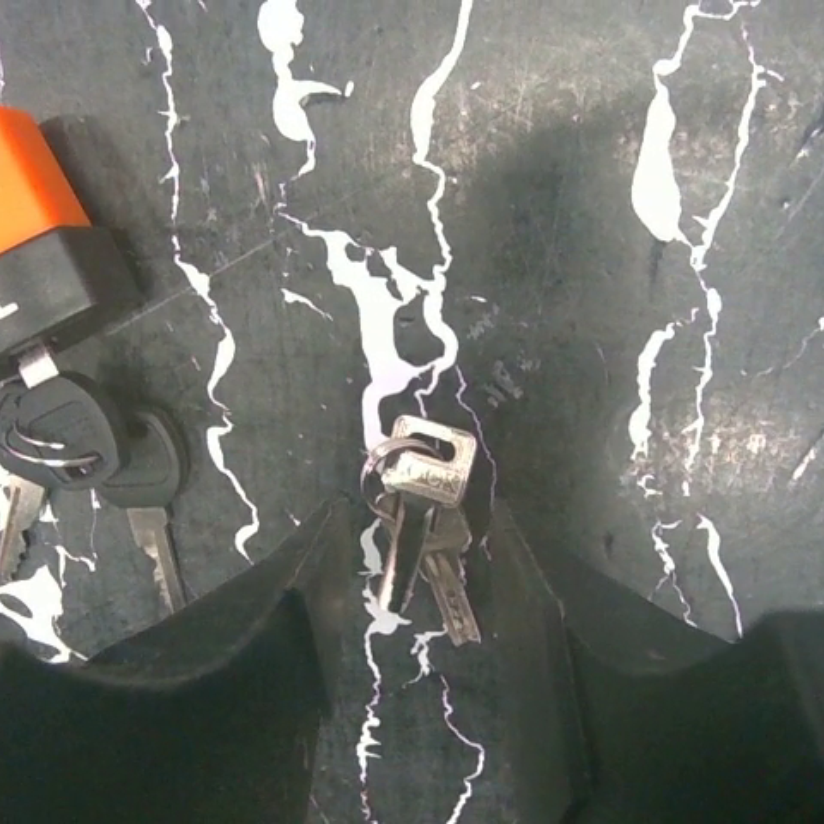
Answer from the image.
What's the sideways direction that gets the gripper clear of the key located at 143,488?
right
Which way, left or right, should the padlock located at 7,282 be dragged across the image to reach the key located at 143,488?
right
In image coordinates, must the padlock located at 7,282 move up or down to reach the key located at 143,488?
down
